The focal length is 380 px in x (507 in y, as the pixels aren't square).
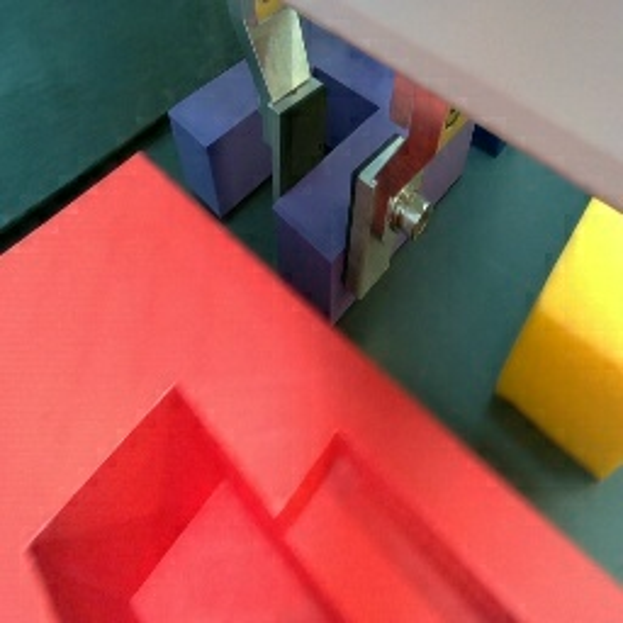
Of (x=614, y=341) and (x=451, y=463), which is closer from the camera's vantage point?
(x=451, y=463)

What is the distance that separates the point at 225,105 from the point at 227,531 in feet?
0.43

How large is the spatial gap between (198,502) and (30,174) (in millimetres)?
160

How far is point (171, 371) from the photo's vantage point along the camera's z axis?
83 millimetres

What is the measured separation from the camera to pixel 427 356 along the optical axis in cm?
14.4

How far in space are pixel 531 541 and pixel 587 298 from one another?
67 millimetres

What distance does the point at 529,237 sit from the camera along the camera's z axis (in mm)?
168

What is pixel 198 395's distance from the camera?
8.0cm

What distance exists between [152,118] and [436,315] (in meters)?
0.18

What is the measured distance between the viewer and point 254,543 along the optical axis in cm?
10.9

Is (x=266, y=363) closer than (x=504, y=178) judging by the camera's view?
Yes

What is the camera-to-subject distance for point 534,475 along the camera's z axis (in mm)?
121

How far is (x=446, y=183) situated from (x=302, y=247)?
85mm

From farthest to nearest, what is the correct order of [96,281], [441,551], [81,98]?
[81,98]
[96,281]
[441,551]

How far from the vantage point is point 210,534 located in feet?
0.36

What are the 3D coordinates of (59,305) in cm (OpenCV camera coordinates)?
(-6.1, -0.2, 9.4)

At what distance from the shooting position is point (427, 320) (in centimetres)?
15.1

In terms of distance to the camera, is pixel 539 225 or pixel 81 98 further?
pixel 81 98

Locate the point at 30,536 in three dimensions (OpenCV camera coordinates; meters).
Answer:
(-0.050, 0.031, 0.069)

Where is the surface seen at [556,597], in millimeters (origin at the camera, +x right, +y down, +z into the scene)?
(40, 34, 60)

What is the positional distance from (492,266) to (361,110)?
0.08 meters

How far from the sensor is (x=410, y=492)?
0.224 ft

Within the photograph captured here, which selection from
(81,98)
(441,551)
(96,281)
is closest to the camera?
(441,551)
